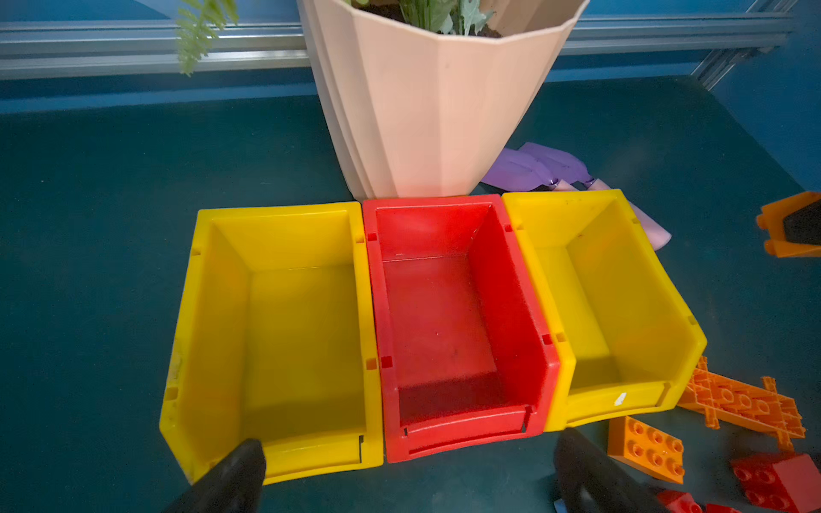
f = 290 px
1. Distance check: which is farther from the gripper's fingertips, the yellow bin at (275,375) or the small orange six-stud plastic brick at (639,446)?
small orange six-stud plastic brick
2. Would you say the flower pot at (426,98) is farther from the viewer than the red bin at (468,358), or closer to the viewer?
closer
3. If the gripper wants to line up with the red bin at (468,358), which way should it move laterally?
right
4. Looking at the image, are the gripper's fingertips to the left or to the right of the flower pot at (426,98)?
left
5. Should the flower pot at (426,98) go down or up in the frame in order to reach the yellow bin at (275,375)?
down
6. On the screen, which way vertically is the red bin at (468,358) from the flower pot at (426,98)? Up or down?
down
